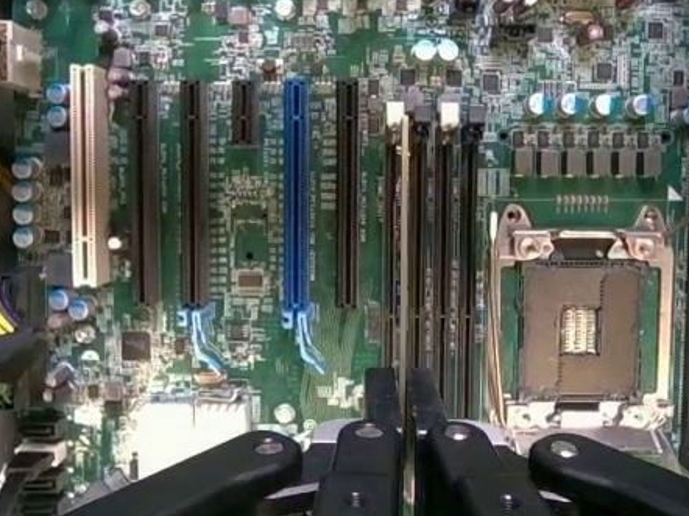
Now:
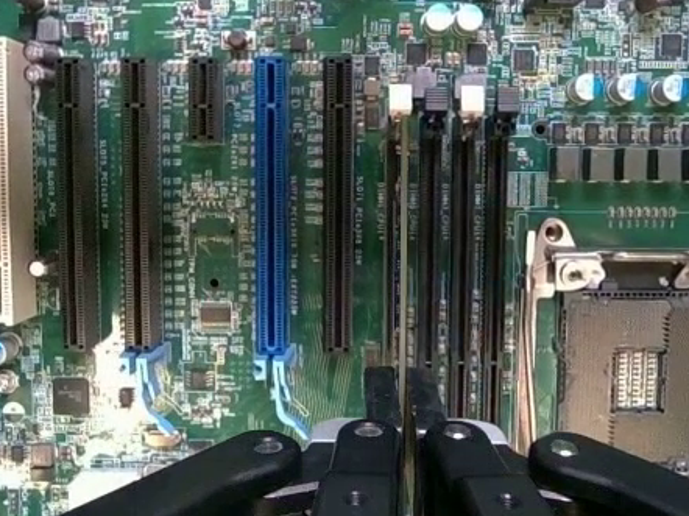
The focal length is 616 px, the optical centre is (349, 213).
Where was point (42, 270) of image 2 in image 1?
[118, 244]
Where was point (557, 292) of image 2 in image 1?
[516, 262]
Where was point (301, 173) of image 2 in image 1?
[318, 170]
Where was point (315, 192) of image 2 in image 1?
[329, 184]
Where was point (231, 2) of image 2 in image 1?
[264, 36]
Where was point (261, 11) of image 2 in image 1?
[287, 44]
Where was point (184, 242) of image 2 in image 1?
[226, 223]
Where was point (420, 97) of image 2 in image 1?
[410, 111]
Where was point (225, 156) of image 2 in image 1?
[259, 156]
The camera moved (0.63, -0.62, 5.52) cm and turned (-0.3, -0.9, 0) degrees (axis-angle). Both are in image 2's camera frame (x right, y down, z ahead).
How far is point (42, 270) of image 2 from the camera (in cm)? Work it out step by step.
In image 1: (118, 244)
Lens distortion: small
With the camera's turn undone = (118, 244) rotated by (0.3, 0.9, 0) degrees = (129, 241)
Shift in x = 129 - 42 = 87 px
Pixels from centre = 129 - 349 = -220 px
Depth = (focal length * move right - pixels from centre * move ahead) / shift = (616 * 0.63 - (-220) * 5.52) / 87 = (388.08 - (-1214.4)) / 87 = 1602.48 / 87 = 18.4 cm
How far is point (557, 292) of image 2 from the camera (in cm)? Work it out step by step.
In image 1: (516, 262)
Lens distortion: small
With the camera's turn undone = (516, 262) rotated by (0.3, 0.9, 0) degrees = (526, 259)
Shift in y = 259 - 292 = -33 px
Pixels from centre = 259 - 213 = 46 px
Depth = (focal length * move down - pixels from centre * move ahead) / shift = (616 * (-0.62) - 46 * 5.52) / (-33) = (-381.92 - 253.92) / (-33) = -635.84 / (-33) = 19.3 cm
